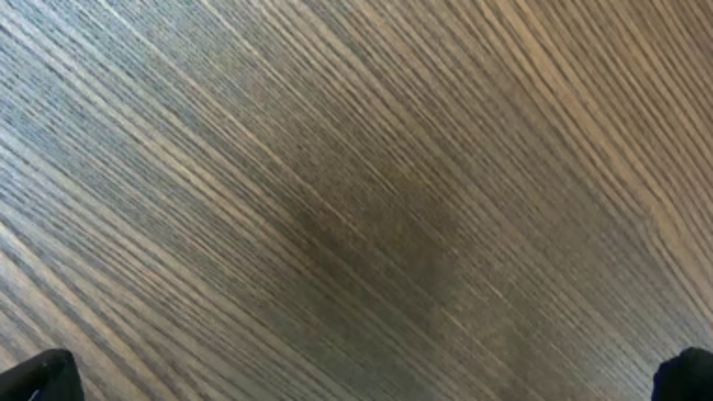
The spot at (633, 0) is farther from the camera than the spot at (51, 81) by 0.9 inches.
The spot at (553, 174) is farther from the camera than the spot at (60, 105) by 1.2 inches.
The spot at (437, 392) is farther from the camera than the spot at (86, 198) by 1.2 inches.
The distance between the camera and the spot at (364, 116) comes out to 6.3 inches.
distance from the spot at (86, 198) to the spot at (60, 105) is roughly 0.9 inches
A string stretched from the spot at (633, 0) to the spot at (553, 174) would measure 2.1 inches.
